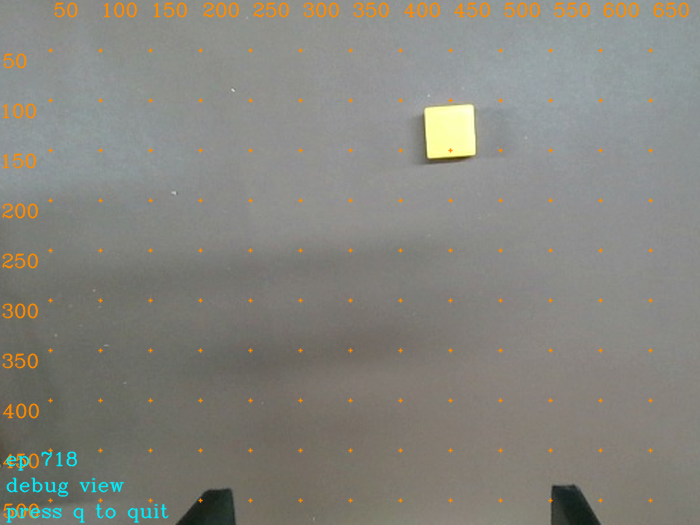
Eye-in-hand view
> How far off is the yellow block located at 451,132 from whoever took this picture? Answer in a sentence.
Its depth is about 0.553m.
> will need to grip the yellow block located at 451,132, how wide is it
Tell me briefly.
0.053m
